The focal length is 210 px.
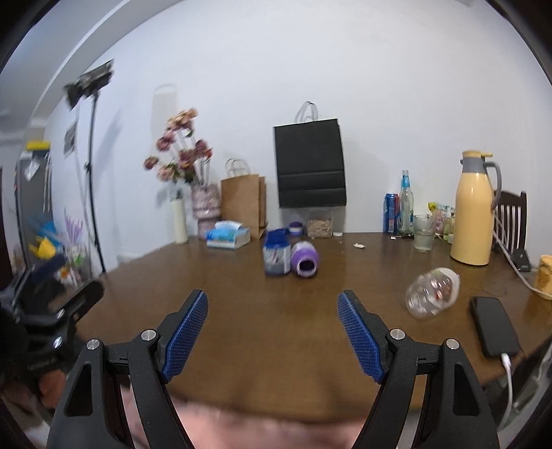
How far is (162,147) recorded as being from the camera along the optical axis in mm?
773

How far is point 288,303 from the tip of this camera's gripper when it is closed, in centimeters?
24.6

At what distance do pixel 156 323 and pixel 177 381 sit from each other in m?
0.141

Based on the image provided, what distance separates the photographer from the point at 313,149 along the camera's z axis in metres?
0.702

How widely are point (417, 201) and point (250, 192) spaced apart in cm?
72.3

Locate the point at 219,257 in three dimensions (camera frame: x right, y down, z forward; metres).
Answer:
(-0.161, 0.070, 0.631)

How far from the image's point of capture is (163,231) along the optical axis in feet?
3.558

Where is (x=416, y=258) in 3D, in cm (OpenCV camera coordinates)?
(40.2, 6.6, 49.1)

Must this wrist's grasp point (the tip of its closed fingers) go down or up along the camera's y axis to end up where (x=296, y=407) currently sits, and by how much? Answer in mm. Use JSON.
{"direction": "down", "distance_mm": 129}

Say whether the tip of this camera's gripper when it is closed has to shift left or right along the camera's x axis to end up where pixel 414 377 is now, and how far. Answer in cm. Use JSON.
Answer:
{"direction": "right", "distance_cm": 4.6}

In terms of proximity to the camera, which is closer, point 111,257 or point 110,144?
point 110,144

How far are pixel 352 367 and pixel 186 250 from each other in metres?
0.669

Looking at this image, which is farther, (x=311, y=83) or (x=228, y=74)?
(x=228, y=74)

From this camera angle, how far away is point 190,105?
88.5 cm

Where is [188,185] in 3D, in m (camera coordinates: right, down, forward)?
(-0.408, -0.237, 0.955)

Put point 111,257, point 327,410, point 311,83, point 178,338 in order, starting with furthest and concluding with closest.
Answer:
1. point 111,257
2. point 311,83
3. point 327,410
4. point 178,338

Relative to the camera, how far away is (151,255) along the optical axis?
0.681 metres

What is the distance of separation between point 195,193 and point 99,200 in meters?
1.039

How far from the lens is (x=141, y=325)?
282 millimetres

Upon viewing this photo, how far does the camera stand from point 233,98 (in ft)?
2.729

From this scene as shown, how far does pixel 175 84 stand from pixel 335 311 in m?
1.289

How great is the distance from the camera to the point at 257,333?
0.915 ft

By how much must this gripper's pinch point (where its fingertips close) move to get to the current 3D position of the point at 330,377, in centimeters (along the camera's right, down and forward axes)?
(6.2, 11.9, 5.7)

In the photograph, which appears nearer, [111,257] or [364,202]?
[364,202]

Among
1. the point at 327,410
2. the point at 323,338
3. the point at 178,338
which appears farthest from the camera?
the point at 323,338

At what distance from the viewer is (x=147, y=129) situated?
972 millimetres

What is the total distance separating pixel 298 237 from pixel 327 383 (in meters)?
0.664
